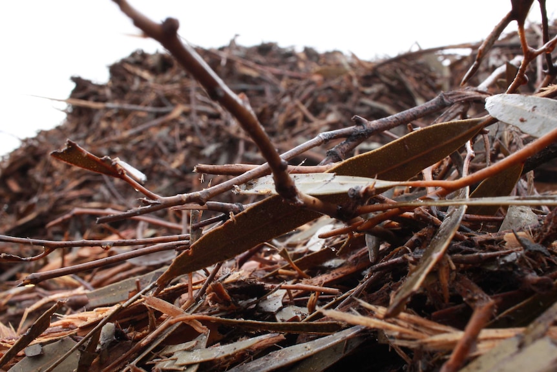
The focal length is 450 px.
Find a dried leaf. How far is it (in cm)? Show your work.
Pixel: (294, 217)
Edges: (157, 282), (480, 119)
Apparent span = √((480 − 157)² + (282 − 119)²) = 362 px
Real span ≈ 12.4 cm
Distance = focal length × real span / apparent span = 450 × 12.4 / 362 = 15.4 cm
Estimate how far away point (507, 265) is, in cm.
13.1
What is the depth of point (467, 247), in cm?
14.2
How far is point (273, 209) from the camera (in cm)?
14.6
